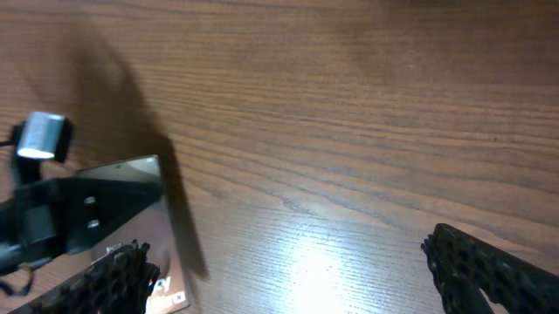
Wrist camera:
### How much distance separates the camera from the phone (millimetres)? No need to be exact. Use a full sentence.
In camera coordinates, the phone has a depth of 318 millimeters.

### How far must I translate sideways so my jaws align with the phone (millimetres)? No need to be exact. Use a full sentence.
The left/right gap between the gripper fingers and the phone measures 145 millimeters to the left.

